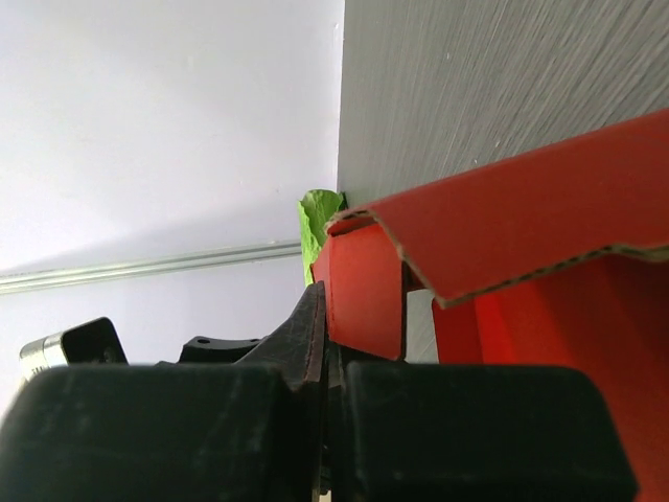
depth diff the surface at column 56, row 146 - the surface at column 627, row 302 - 0.476 meters
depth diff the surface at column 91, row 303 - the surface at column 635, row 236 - 0.820 meters
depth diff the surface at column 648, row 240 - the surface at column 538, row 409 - 0.032 meters
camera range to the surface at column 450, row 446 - 0.031 meters
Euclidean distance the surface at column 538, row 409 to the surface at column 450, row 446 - 0.008 meters
